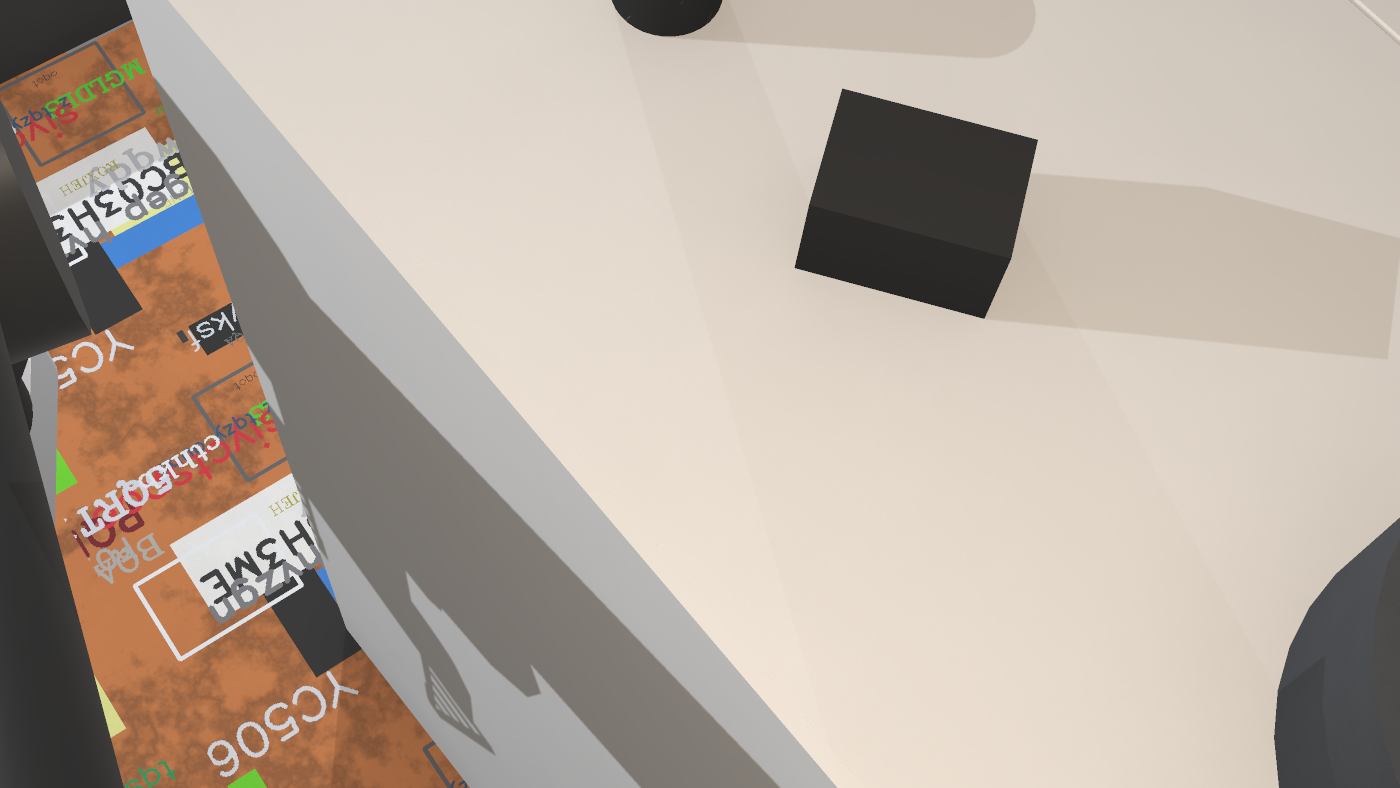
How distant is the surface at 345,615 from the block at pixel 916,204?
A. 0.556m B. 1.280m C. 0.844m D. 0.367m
A
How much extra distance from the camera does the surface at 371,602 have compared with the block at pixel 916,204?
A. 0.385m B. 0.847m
A
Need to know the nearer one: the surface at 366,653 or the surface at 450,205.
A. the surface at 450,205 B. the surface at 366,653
A
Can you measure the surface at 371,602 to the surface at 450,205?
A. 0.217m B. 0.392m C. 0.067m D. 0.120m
B
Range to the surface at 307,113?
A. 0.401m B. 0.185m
A
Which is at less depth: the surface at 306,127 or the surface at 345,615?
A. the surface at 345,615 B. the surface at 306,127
B
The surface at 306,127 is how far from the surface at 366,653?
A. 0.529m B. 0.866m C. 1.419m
A
